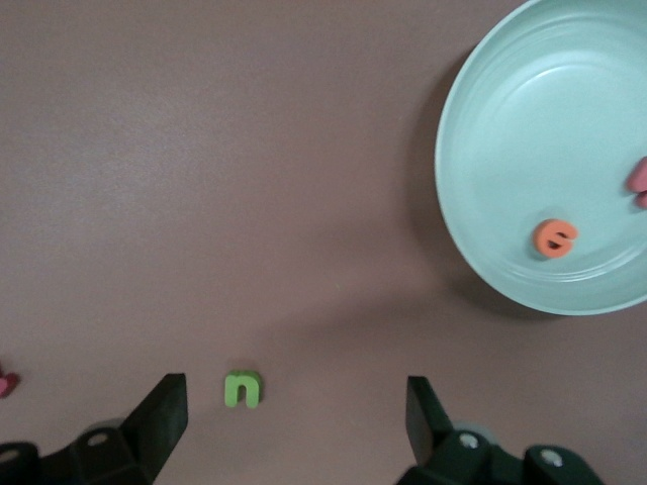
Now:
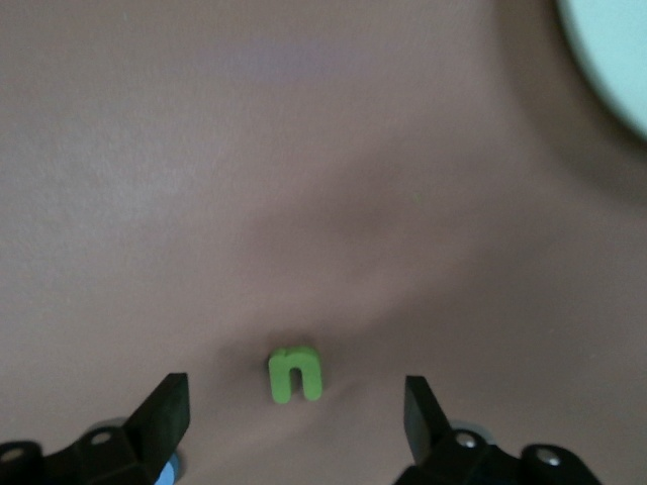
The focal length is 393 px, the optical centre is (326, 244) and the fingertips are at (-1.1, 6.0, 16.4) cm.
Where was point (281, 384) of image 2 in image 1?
[231, 395]
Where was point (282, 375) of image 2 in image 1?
[233, 389]
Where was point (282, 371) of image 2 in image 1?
[233, 386]
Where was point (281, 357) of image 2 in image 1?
[234, 376]
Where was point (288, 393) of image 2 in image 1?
[235, 401]
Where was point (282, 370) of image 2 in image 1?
[233, 385]
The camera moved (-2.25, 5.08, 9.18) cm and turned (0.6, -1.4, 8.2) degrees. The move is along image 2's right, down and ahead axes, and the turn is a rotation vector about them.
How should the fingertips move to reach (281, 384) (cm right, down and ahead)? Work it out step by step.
Same point in image 1: (231, 395)
Lens distortion: small, but the parallax is too slight for a reliable depth
Depth by eye ≈ 17.8 cm
Right of the camera = (x - centre x) * depth / focal length = (281 - 326) * 17.8 / 393 = -2.0 cm
Down from the camera = (y - centre y) * depth / focal length = (384 - 244) * 17.8 / 393 = 6.3 cm
From the fingertips = (right, down, depth) - fingertips = (-2.0, 6.3, 17.8) - (-1.1, 6.0, 16.4) = (-0.9, 0.3, 1.4) cm
Would closing now pinch that exact spot? maybe
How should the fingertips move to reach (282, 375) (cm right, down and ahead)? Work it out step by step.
Same point in image 1: (233, 389)
Lens distortion: small, but the parallax is too slight for a reliable depth
Depth by eye ≈ 17.7 cm
Right of the camera = (x - centre x) * depth / focal length = (282 - 326) * 17.7 / 393 = -2.0 cm
Down from the camera = (y - centre y) * depth / focal length = (375 - 244) * 17.7 / 393 = 5.9 cm
From the fingertips = (right, down, depth) - fingertips = (-2.0, 5.9, 17.7) - (-1.1, 6.0, 16.4) = (-0.9, -0.1, 1.3) cm
Would closing now pinch that exact spot? maybe
